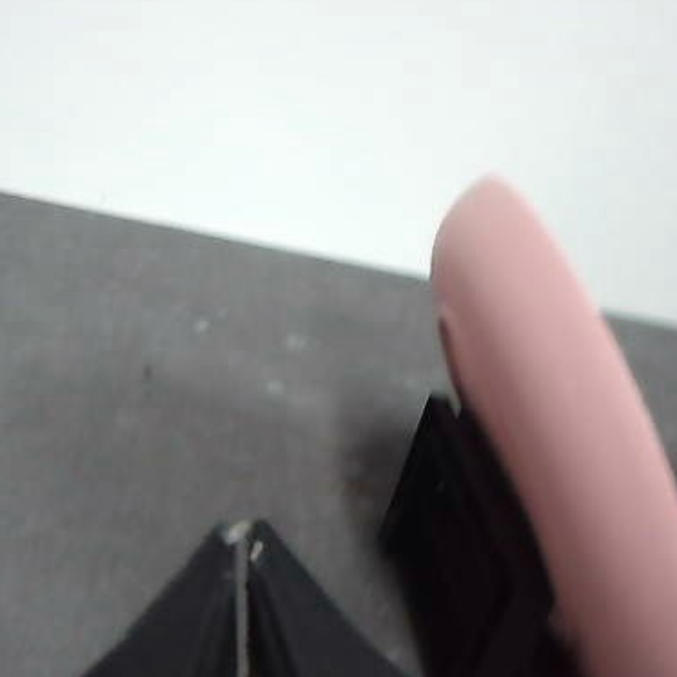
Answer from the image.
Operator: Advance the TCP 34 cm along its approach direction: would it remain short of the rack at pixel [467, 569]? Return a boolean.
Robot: False
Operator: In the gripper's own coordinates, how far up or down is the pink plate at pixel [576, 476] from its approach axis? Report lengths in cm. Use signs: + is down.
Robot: 3.5
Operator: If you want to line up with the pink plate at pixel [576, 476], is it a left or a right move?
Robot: right
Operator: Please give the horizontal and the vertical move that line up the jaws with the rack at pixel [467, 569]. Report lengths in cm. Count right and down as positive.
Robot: [7.9, 10.5]
